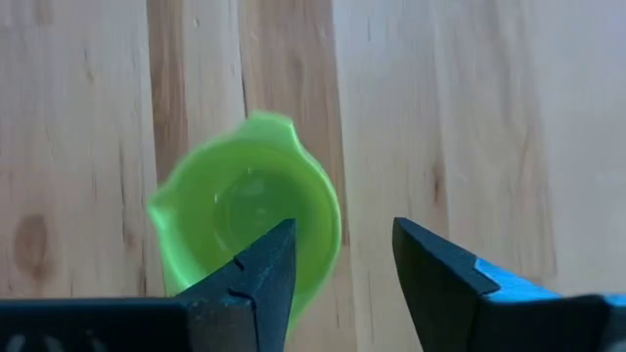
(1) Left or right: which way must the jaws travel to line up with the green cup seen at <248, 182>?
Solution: That's left.
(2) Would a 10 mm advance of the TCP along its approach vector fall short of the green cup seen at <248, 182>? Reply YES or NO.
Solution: YES.
